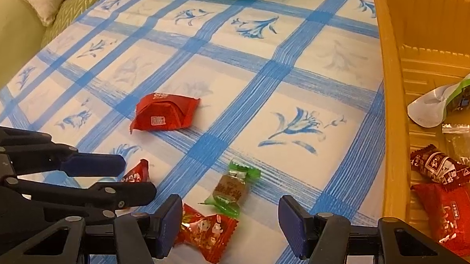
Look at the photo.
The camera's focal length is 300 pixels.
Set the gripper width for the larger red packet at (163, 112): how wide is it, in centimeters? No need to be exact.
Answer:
3 centimeters.
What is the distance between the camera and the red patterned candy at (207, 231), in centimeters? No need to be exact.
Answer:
19 centimeters.
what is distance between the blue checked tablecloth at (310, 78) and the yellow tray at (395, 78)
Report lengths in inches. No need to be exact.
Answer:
4 inches.
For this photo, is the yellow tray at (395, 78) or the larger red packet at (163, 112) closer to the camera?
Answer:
The yellow tray.
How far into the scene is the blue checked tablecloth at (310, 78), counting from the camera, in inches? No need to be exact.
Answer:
11 inches.
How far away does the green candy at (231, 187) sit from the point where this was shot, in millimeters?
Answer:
207 millimeters.
